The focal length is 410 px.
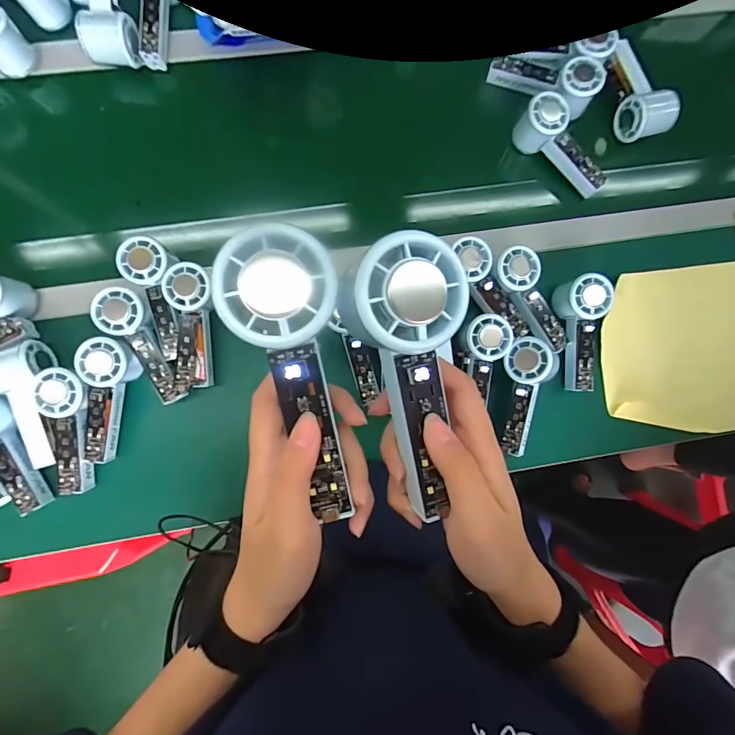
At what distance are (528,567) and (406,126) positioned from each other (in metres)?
0.720

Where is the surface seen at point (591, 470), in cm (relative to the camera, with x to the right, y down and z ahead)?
(67.6, 31.2, 123.6)

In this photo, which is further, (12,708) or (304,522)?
(12,708)

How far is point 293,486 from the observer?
0.646 feet

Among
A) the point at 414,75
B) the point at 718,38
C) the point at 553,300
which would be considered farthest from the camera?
the point at 718,38

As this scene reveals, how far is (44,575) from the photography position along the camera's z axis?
27.16 inches

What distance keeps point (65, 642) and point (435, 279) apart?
4.925ft

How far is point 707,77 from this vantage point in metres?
0.791

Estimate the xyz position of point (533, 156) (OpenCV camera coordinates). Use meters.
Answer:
(0.248, -0.316, 0.613)

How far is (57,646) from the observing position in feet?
3.700

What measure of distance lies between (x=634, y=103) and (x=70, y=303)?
0.803 meters

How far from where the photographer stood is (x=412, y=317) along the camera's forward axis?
0.203 metres

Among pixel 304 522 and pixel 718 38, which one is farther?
pixel 718 38

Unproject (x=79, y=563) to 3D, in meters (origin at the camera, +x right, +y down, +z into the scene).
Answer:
(-0.486, 0.332, 0.691)

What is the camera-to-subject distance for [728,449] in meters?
0.761

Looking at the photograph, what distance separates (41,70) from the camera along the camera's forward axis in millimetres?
558

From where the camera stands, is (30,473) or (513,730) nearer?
(513,730)

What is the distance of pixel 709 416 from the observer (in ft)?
1.978

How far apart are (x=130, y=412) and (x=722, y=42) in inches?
47.52

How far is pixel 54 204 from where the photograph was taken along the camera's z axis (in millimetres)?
786

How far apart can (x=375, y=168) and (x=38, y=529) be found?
78.9 cm

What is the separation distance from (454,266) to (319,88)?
64.1cm

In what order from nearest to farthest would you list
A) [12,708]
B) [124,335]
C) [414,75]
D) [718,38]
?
[124,335], [414,75], [718,38], [12,708]
